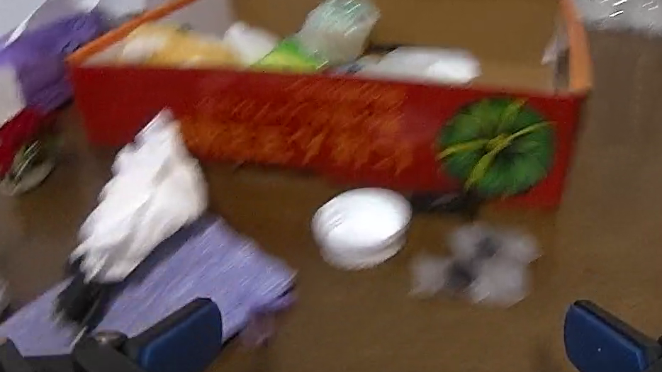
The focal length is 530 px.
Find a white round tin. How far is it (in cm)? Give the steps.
Location: (363, 225)
Edges: (312, 236), (411, 222)
Size in the image = √((411 − 312)² + (236 − 222)²) = 100 px
Actual size ≈ 4.6 cm
Distance from the camera = focal length × actual size / size in the image = 530 × 4.6 / 100 = 24.4 cm
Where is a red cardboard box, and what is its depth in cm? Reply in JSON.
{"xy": [322, 137], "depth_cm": 27.7}
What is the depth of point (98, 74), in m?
0.29
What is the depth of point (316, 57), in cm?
41.9
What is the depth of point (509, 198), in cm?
26.9
